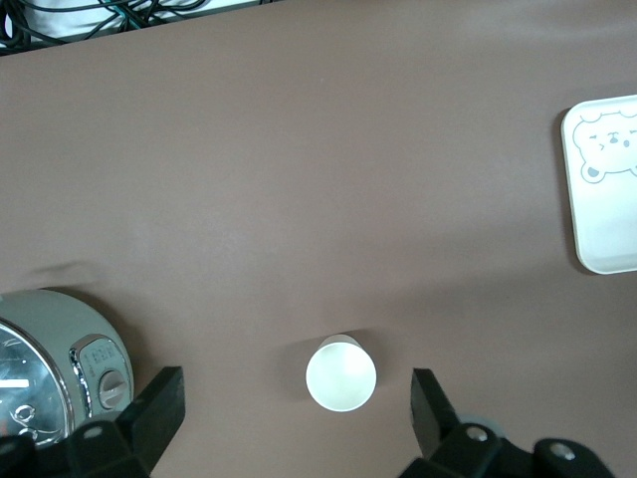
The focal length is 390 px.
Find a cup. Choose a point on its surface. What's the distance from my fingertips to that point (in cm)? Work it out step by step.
Where the fingertips would meet: pixel (297, 389), depth ≈ 16.4 cm
Cup: pixel (341, 370), depth ≈ 42.2 cm
Ahead = object depth - fingertip depth = 42.2 - 16.4 = 25.8 cm
Right of the fingertips ≈ 3.2 cm
Down from the fingertips ≈ 7.8 cm
Straight-line distance = sqrt(ahead^2 + right^2 + down^2) = sqrt(25.8^2 + 3.2^2 + 7.8^2) = 27.1 cm
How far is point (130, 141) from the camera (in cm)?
51.2
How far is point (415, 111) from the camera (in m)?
0.503
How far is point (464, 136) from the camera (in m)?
0.502
